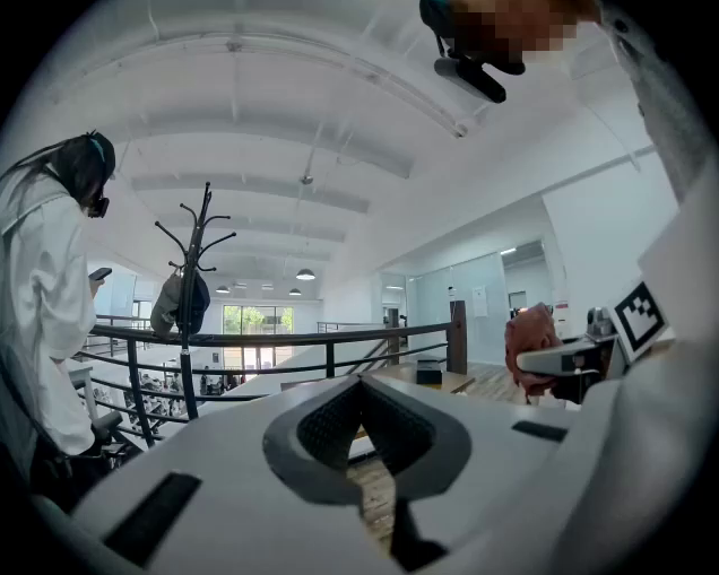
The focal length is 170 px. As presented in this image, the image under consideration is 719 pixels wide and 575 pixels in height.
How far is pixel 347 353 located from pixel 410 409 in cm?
296.3

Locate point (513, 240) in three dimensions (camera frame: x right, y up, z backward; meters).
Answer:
(2.744, 0.858, -2.390)

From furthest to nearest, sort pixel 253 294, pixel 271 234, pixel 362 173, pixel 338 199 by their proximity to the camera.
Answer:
pixel 253 294 → pixel 271 234 → pixel 338 199 → pixel 362 173

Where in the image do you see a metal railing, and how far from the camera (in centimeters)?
[280, 338], 104.9 centimeters

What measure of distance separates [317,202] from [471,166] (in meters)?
3.018

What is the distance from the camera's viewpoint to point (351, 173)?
114.41 inches

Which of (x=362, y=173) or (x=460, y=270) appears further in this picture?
(x=460, y=270)

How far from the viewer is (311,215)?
4042mm

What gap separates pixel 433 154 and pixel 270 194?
3.204 meters

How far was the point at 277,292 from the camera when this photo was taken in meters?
5.888

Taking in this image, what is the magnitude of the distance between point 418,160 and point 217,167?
3733 millimetres

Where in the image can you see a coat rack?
(189, 282)

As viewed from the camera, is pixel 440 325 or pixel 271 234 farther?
pixel 271 234

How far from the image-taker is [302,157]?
250.3cm

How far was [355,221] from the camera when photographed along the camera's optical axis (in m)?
4.475

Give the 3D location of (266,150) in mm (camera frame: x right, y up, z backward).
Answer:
(-1565, 2320, -2228)

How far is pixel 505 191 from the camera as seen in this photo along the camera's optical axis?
143.0 centimetres

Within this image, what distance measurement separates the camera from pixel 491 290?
320.3cm

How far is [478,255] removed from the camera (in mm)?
3372
